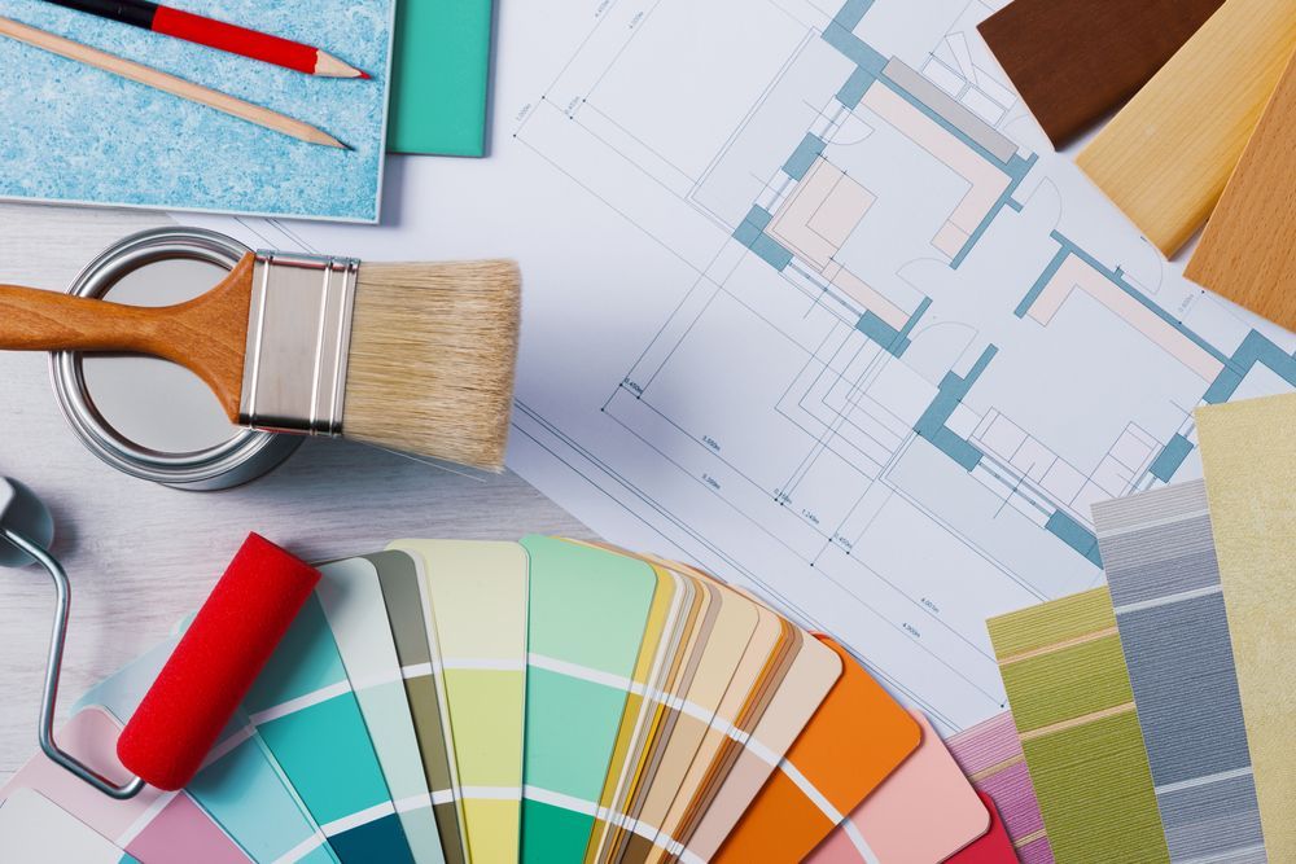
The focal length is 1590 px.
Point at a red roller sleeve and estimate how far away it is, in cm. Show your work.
Location: (215, 663)
Edge pixels: (143, 777), (285, 552)
Size in pixels = sqrt((285 - 143)**2 + (777 - 552)**2) = 266 px
True size ~ 10.3 cm
Distance from the camera = focal length * true size / size in pixels = 1590 * 10.3 / 266 = 61.6 cm
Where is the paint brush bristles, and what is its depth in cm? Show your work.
Location: (433, 358)
Edge pixels: (425, 454), (443, 264)
Size in pixels = sqrt((443 - 425)**2 + (454 - 264)**2) = 191 px
True size ~ 6.8 cm
Distance from the camera = focal length * true size / size in pixels = 1590 * 6.8 / 191 = 56.6 cm
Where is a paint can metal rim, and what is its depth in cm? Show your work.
Location: (114, 443)
Edge pixels: (125, 238), (192, 490)
Size in pixels = sqrt((192 - 125)**2 + (490 - 238)**2) = 261 px
True size ~ 9.8 cm
Distance from the camera = focal length * true size / size in pixels = 1590 * 9.8 / 261 = 59.7 cm
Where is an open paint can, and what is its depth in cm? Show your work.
Location: (156, 389)
Edge pixels: (132, 236), (182, 487)
Size in pixels = sqrt((182 - 132)**2 + (487 - 236)**2) = 256 px
True size ~ 9.7 cm
Distance from the camera = focal length * true size / size in pixels = 1590 * 9.7 / 256 = 60.2 cm
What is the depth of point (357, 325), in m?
0.562
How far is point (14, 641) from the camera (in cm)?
65.2
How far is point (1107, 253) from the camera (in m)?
0.678
